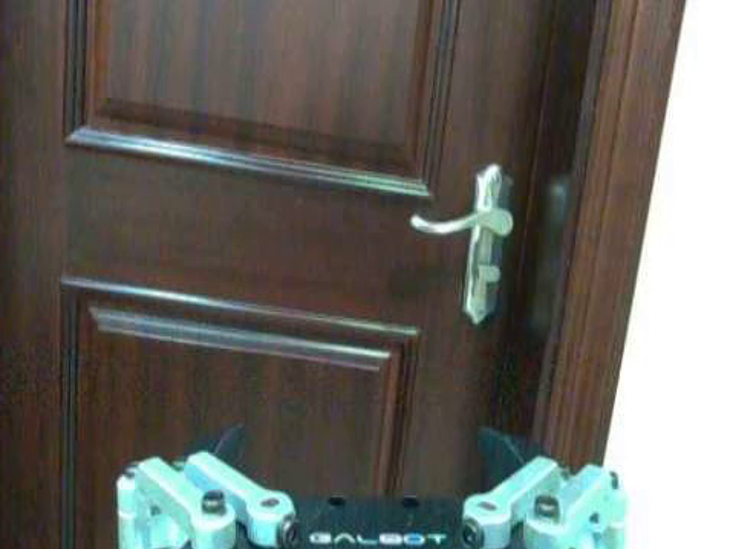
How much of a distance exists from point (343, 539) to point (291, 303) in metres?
0.50

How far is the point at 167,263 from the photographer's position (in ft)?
1.99

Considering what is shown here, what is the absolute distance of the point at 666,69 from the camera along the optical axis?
0.51m

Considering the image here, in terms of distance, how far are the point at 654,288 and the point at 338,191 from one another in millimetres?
360

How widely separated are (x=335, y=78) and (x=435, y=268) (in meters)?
0.21

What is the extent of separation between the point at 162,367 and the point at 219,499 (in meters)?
0.54

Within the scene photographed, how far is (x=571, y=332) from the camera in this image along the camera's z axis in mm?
547

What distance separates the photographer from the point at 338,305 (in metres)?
0.63

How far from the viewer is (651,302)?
562mm

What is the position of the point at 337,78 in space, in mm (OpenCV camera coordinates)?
(-35, -176, 598)

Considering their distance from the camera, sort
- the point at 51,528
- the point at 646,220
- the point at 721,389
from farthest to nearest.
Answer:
the point at 51,528, the point at 721,389, the point at 646,220

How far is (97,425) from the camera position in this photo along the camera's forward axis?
2.074 feet

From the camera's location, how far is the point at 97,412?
24.77 inches

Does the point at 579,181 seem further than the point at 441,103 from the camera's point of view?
No

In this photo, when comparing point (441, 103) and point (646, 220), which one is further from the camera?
point (441, 103)

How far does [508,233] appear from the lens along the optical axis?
2.006ft

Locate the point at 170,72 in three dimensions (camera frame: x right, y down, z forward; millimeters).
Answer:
(-234, -181, 582)

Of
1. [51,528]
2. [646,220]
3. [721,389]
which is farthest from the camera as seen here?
[51,528]

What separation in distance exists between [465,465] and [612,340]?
0.759ft

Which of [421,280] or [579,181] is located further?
[421,280]

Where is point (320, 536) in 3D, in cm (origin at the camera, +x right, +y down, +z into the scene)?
(-1.2, 5.3, 13.3)

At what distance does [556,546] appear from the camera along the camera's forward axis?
12.7cm

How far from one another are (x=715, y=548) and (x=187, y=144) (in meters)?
0.72
